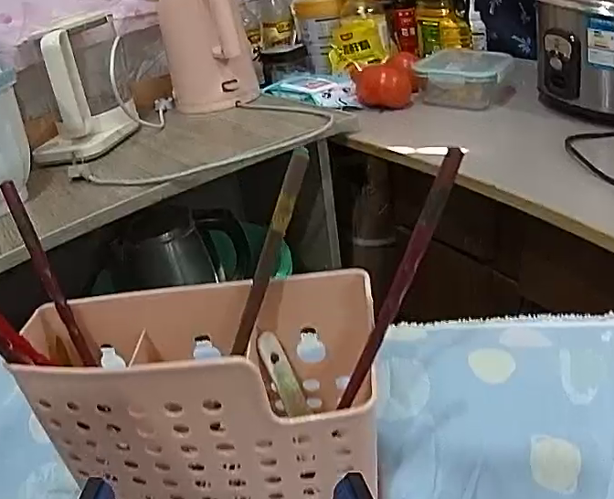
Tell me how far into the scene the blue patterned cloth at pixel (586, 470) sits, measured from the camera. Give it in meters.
Depth: 0.304 m.

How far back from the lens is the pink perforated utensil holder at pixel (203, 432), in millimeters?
Around 257 mm.

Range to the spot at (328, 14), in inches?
Somewhere near 40.1 in.

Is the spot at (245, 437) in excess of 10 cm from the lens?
Yes.

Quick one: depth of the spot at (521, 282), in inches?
That's 30.2 in.

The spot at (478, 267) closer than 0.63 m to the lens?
No.

